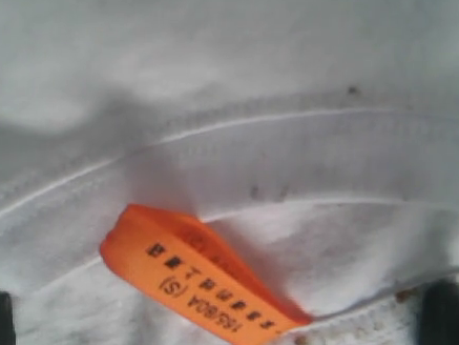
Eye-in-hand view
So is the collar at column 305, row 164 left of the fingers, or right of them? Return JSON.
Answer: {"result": "right"}
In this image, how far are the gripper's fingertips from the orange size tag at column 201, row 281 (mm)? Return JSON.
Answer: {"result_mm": 20}
